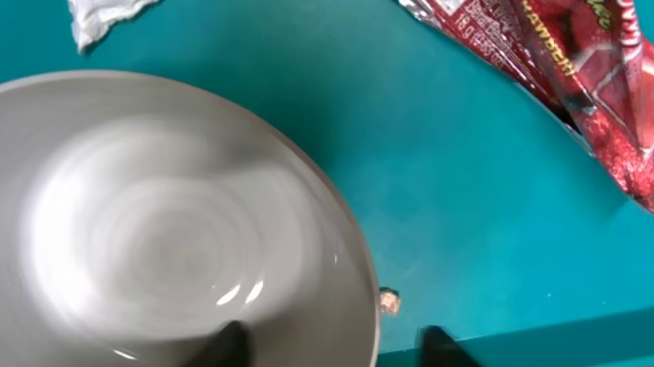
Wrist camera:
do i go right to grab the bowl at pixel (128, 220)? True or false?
false

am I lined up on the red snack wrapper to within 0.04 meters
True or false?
false

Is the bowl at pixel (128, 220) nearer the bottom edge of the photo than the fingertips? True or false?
false

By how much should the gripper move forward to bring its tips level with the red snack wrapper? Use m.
around 0.043 meters

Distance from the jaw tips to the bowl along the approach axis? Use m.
around 0.047 meters

